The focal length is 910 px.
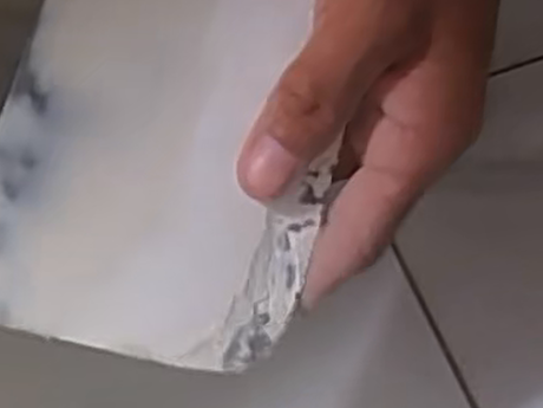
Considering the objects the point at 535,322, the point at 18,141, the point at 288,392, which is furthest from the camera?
the point at 535,322

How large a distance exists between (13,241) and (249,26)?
0.293ft

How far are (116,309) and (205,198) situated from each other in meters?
0.039

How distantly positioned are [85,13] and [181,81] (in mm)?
31

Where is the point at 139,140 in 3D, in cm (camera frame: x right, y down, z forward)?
(-3.6, -1.8, 25.6)

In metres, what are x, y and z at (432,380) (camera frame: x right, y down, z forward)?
(0.074, 0.080, 0.408)

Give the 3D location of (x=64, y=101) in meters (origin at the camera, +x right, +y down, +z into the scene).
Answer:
(-0.055, -0.028, 0.249)

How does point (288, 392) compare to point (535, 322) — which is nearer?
point (288, 392)

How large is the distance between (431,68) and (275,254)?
0.070m

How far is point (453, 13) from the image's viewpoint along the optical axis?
250 mm

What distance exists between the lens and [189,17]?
0.262m

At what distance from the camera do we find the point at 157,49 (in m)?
0.259

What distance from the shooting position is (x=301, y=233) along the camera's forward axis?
268mm

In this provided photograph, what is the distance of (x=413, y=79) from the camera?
257 mm

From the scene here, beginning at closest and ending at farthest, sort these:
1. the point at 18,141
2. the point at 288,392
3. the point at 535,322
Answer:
the point at 18,141, the point at 288,392, the point at 535,322

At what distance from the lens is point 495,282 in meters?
0.551

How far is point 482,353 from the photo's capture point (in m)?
0.544

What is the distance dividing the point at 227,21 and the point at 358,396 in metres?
0.210

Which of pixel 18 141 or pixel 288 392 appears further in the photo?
pixel 288 392

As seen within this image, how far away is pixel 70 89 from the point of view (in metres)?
0.250

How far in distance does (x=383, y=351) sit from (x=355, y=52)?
8.19 inches

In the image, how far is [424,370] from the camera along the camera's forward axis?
0.412m
